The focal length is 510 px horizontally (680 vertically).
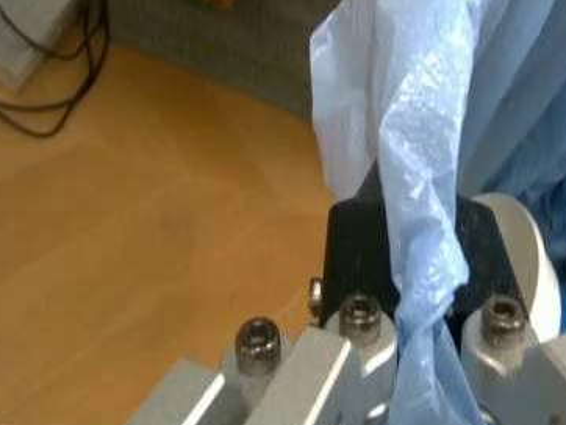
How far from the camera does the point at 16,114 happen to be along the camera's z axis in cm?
95.7

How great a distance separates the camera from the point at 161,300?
0.890 meters

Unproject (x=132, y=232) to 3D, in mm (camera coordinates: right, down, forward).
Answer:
(-255, 25, 928)

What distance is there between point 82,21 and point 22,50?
5.96 inches

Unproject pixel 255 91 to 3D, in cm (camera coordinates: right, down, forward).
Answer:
(-5.5, -20.0, 113.1)

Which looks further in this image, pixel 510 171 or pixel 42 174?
pixel 42 174

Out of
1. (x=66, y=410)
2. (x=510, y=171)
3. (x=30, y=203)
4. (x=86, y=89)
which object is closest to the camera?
(x=510, y=171)

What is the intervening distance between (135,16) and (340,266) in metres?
1.034

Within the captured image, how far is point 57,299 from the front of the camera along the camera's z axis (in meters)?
0.850

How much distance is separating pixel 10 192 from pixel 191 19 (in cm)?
39.8

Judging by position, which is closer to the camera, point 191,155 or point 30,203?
point 30,203

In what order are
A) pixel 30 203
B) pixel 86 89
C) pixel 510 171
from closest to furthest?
pixel 510 171 → pixel 30 203 → pixel 86 89

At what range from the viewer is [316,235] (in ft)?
3.387

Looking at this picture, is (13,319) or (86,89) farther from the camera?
(86,89)

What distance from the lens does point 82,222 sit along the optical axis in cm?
91.2

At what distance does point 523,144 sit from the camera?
18.7 centimetres

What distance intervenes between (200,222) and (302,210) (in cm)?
20.6

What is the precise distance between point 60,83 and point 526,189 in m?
0.976

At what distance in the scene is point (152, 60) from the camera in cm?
110.1

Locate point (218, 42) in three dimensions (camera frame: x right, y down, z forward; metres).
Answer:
(-0.128, -0.261, 1.061)

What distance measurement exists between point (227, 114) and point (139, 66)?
189mm

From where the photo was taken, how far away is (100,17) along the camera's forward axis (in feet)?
3.608

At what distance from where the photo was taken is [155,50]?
109.9 cm
